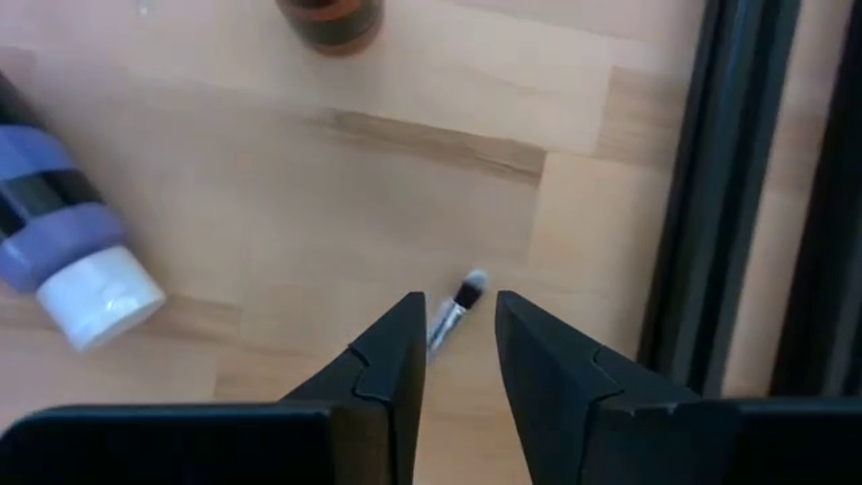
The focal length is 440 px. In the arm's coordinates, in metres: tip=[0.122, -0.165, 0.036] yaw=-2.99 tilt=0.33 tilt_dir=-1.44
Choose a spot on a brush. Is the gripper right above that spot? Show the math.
Brush: at (474, 284)
Where the gripper would land: (457, 287)
Error right in the picture ≈ 0.006 m
Error up in the picture ≈ 0.001 m
Picture right, in the arm's axes = (cos(yaw), sin(yaw)) = (cos(-2.99), sin(-2.99)) = (-0.989, -0.151)
Picture up, in the arm's axes = (-sin(yaw), cos(yaw)) = (0.151, -0.989)
Move = error right · picture right + error up · picture up = 0.006 · (-0.989, -0.151) + 0.001 · (0.151, -0.989) = (-0.006, -0.002) m
Goal = tip + move = (0.122, -0.165) + (-0.006, -0.002) = (0.116, -0.167) m
Distance to move = √((-0.006)² + (-0.002)²) = 0.006 m
Lined up (within 0.02 m)? 0.006 < 0.02, so yes
